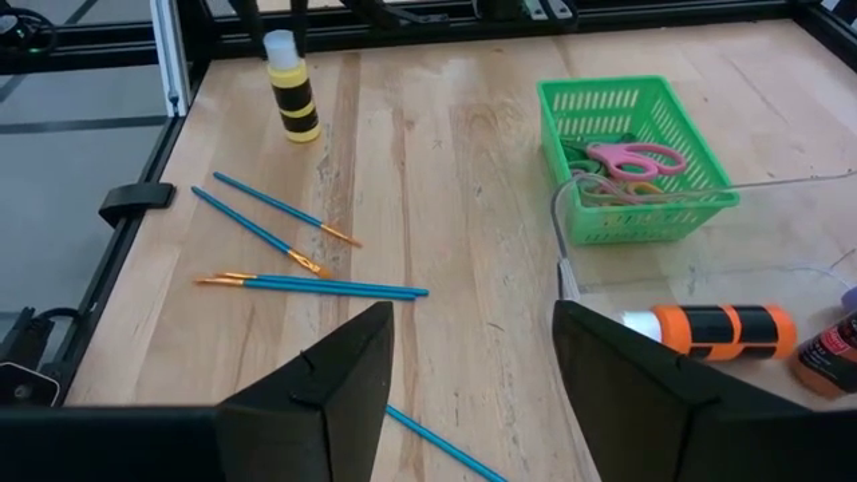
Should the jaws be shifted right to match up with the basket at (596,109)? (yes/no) yes
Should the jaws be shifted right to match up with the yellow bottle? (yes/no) no
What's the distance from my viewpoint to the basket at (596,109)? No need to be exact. ~39cm
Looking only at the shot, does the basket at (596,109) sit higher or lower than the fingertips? higher
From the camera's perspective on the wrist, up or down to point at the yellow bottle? up
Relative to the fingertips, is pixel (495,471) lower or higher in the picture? lower
